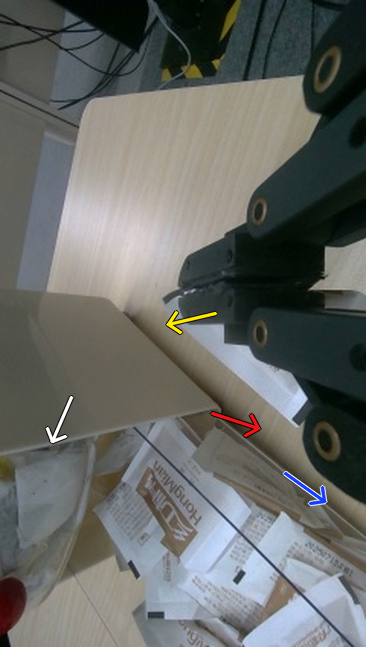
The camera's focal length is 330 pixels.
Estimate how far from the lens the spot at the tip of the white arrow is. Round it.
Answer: about 13 cm
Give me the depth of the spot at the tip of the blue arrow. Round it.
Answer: about 18 cm
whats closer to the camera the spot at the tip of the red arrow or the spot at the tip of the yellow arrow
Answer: the spot at the tip of the red arrow
